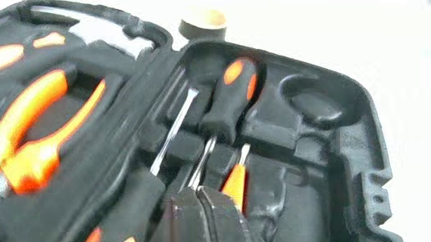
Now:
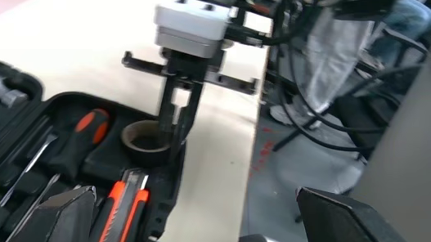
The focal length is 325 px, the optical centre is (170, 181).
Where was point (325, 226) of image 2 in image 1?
on the gripper
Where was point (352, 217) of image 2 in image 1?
on the gripper
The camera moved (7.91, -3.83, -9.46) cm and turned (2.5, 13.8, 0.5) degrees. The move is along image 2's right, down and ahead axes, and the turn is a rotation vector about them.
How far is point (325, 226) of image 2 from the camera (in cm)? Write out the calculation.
In image 1: it moves with the camera, so can't triangulate
Estimated depth ≈ 8.6 cm
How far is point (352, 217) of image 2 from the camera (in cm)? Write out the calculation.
In image 1: it moves with the camera, so can't triangulate
Estimated depth ≈ 7.4 cm
